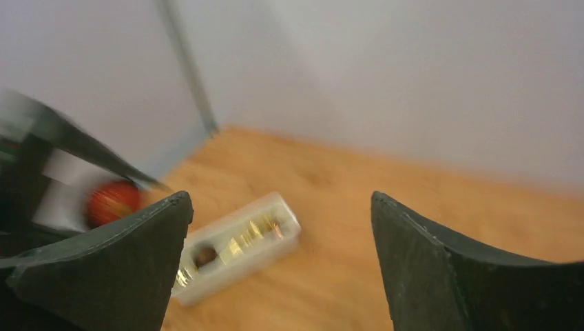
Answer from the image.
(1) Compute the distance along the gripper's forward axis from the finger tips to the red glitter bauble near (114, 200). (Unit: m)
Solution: 0.045 m
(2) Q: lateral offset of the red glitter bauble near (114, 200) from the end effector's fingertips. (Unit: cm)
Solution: 13.3 cm left
